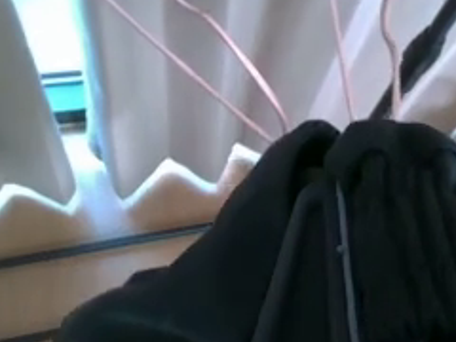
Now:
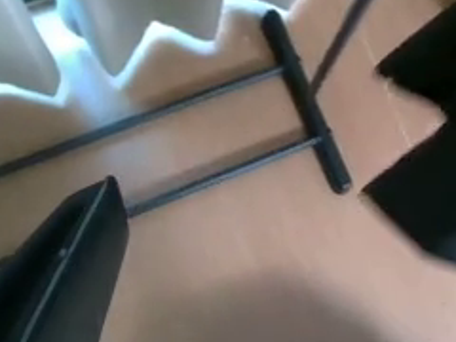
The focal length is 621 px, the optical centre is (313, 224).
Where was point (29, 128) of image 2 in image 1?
[37, 230]
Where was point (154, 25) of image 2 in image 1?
[167, 162]
